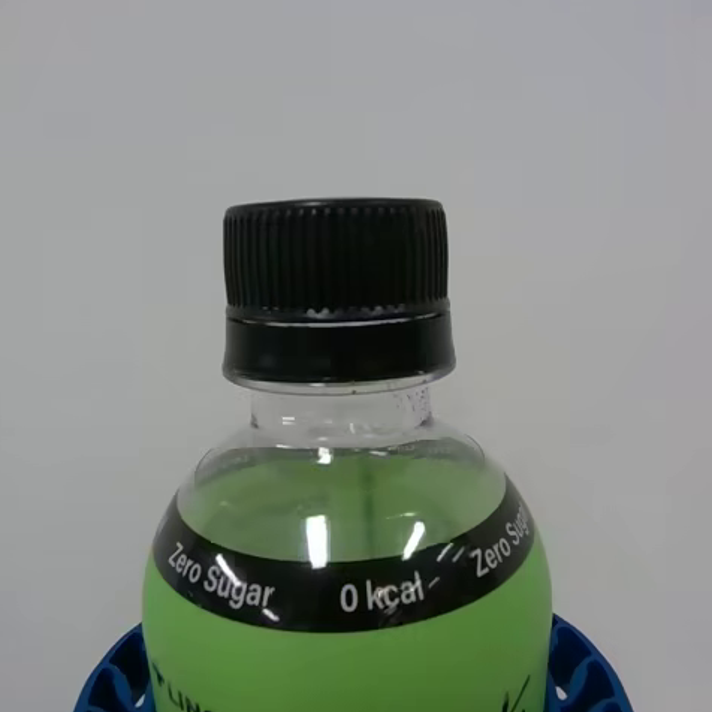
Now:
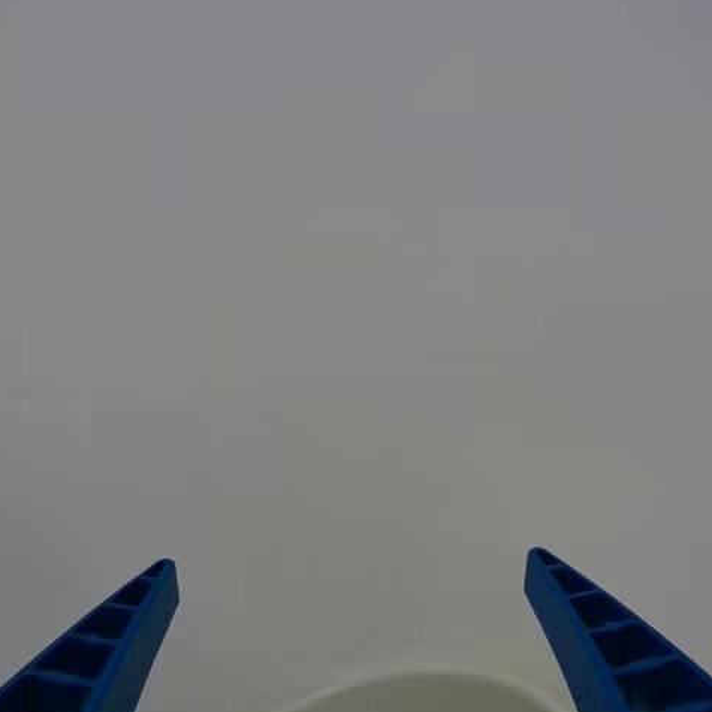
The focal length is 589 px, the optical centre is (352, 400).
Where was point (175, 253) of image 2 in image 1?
[128, 134]
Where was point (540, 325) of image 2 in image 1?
out of view
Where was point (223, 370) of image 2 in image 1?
[208, 337]
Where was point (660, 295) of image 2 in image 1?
out of view
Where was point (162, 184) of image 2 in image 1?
[102, 4]
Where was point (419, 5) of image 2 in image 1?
out of view
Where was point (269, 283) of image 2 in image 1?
[289, 193]
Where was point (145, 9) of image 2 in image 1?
out of view
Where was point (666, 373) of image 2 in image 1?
out of view
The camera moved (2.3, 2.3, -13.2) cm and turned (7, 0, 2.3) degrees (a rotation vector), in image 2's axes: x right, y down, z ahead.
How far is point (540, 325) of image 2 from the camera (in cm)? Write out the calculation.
In image 1: out of view, so can't triangulate
Depth by eye ≈ 32.0 cm
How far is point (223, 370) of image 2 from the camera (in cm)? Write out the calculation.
In image 1: (208, 337)
Lens distortion: small
With the camera's turn undone = (208, 337) rotated by (-7, 0, -2.3) degrees = (208, 415)
Parallax in y = 415 - 370 = 45 px
Pixels from centre = 415 - 400 = 15 px
Depth = (focal length × move down - pixels from centre × move ahead) / parallax = (589 × 2.3 - 15 × (-13.2)) / 45 = (1354.7 - (-198)) / 45 = 1552.7 / 45 = 34.5 cm
